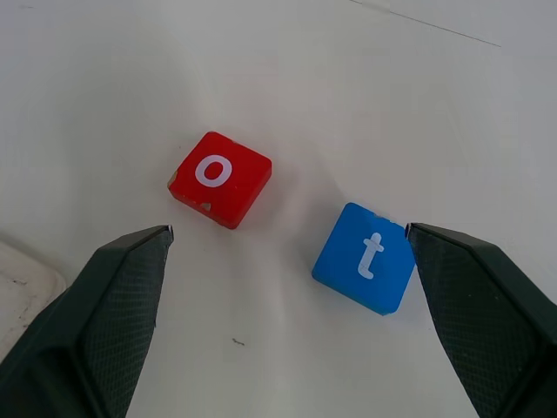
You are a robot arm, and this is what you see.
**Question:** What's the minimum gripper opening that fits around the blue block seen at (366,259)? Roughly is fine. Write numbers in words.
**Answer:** three centimetres

